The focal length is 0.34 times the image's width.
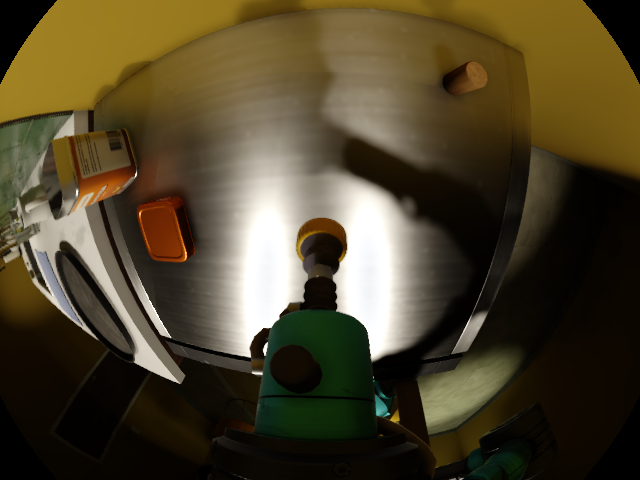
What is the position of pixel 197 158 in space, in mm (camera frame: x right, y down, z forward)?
(-126, -84, 185)

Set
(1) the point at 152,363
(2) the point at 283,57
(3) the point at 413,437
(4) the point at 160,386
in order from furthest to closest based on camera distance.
(4) the point at 160,386 > (1) the point at 152,363 > (2) the point at 283,57 > (3) the point at 413,437

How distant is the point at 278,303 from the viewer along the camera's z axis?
251 millimetres

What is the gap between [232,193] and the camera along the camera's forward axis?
0.650 ft

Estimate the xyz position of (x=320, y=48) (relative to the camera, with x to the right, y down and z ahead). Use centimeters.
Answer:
(0.0, -16.8, 13.5)

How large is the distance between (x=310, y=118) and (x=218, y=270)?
0.197 m

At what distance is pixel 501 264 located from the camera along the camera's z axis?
8.05 inches

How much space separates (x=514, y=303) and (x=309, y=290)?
7.070ft

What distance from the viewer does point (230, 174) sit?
0.190m

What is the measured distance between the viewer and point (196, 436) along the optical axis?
8.276 ft

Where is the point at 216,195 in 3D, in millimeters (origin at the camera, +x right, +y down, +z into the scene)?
(-107, -46, 200)

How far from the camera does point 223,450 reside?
29 millimetres

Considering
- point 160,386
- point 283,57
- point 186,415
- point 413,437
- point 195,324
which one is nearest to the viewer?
point 413,437

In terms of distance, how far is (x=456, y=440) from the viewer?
100.74 inches

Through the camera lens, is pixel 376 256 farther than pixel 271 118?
Yes

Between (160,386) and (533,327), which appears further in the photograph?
(160,386)

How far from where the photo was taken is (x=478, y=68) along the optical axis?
3.66 inches

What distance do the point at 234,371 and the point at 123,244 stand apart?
7.501 feet

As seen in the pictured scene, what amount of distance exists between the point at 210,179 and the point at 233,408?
3.917 m

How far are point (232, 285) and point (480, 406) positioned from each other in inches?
189.43

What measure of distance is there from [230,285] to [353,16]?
323 millimetres

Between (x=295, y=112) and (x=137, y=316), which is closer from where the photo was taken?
(x=295, y=112)

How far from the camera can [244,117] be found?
16.7 centimetres
